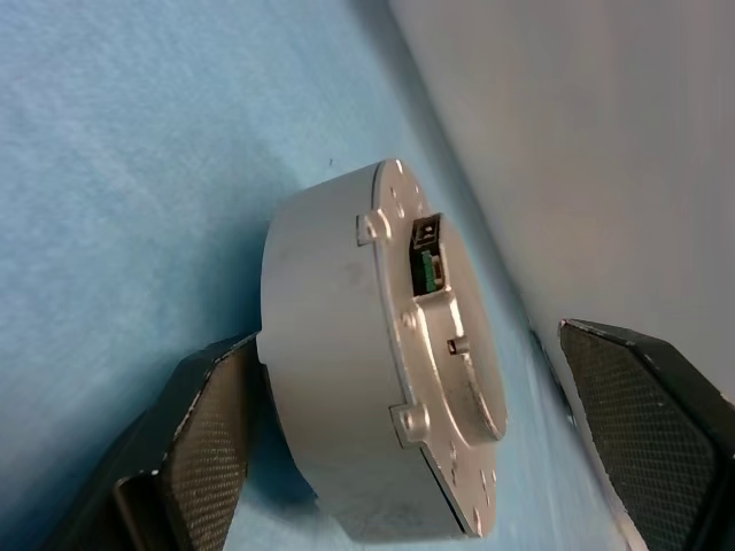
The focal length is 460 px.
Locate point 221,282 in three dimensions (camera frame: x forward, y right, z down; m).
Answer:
(0.108, -0.035, 0.001)

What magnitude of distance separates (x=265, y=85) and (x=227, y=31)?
1.9 centimetres

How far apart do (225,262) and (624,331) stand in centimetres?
8.8

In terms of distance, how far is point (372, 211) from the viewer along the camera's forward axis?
0.315ft

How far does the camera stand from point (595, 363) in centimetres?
8.7

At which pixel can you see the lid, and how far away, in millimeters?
[449, 346], 99 millimeters

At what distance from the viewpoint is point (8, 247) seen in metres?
0.069

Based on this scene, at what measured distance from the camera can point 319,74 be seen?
190 millimetres

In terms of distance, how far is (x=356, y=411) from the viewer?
0.085 metres

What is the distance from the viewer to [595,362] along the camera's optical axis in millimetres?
87

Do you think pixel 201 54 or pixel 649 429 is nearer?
pixel 649 429

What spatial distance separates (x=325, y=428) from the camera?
0.288ft

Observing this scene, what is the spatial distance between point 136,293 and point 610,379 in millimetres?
90

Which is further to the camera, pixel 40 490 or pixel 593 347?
pixel 593 347

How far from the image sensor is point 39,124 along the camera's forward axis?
3.07 inches

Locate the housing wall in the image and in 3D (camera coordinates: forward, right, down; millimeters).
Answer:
(327, 366), at (86, -8, 16)

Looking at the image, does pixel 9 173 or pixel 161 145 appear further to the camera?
pixel 161 145

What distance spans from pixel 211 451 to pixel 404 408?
34 mm

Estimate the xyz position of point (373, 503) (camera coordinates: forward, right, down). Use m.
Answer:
(0.094, 0.001, 0.047)
